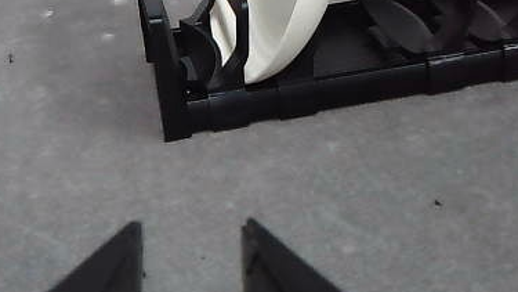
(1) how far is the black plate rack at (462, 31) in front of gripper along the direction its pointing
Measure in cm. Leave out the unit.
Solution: 25.2
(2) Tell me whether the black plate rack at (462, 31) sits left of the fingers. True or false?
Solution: false
